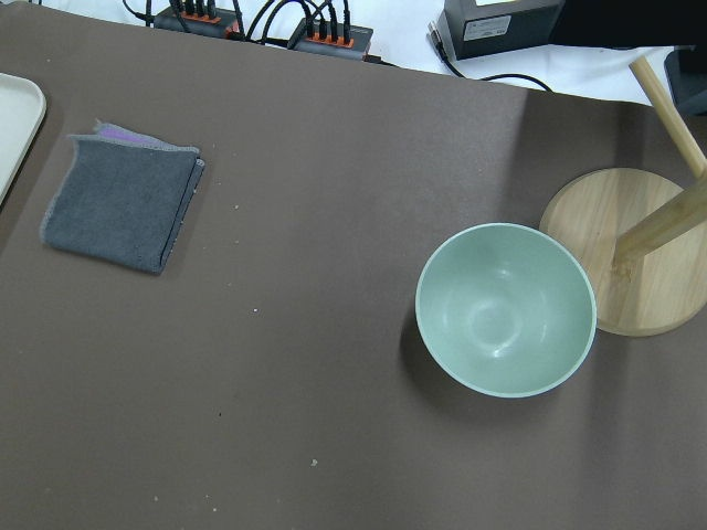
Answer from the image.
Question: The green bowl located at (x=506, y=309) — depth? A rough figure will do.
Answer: Around 17 inches

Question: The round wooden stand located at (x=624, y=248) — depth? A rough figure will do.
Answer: Around 17 inches

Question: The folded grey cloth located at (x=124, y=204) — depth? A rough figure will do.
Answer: Around 19 inches

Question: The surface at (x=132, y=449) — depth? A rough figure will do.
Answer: Around 17 inches

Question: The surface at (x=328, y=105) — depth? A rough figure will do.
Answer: Around 20 inches

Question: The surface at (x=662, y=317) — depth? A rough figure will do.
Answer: Around 17 inches

